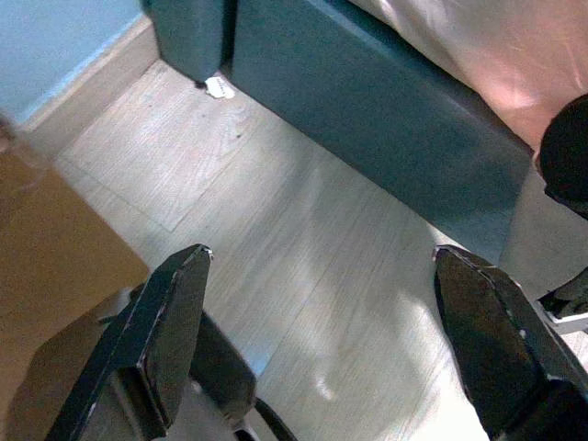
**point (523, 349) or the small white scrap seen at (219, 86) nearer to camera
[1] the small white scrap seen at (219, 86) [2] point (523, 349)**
2

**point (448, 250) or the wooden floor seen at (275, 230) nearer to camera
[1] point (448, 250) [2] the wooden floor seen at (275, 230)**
1

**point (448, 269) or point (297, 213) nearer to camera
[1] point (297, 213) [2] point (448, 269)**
2

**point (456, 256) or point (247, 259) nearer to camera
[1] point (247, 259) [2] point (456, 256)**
2

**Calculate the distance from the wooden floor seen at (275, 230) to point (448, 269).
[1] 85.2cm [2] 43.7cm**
2

